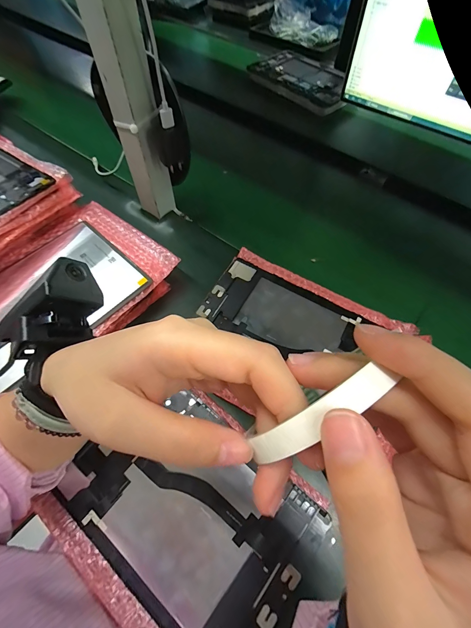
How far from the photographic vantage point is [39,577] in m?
0.245

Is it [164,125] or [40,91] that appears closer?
[164,125]

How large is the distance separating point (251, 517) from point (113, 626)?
146 mm

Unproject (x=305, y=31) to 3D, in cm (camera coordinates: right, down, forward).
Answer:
(19.8, -80.3, 82.3)

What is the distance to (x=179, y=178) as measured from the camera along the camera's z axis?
44.2 centimetres

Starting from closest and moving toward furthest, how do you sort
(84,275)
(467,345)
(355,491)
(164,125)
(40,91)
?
1. (355,491)
2. (84,275)
3. (164,125)
4. (467,345)
5. (40,91)

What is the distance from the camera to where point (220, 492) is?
0.976 ft

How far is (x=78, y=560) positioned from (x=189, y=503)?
0.358ft

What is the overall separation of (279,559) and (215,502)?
0.076m

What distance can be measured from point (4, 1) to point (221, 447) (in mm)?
1410

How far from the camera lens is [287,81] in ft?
2.302

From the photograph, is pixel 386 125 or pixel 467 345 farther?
pixel 386 125

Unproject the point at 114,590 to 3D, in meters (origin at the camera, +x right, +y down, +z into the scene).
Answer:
(-0.110, 0.251, 0.268)

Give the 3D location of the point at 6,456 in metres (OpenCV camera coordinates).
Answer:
(-0.170, 0.105, 0.219)

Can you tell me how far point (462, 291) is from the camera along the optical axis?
44.7 centimetres

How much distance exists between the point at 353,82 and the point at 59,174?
1.596 ft

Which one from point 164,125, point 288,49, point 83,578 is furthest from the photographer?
point 288,49

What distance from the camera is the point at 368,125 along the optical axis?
0.724m

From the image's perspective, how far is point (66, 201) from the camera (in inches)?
16.70

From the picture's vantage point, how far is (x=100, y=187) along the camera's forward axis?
514mm

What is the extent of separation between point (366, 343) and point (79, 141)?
2.671 feet

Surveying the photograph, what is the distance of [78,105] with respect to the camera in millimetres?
664

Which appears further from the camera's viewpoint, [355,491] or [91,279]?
[91,279]
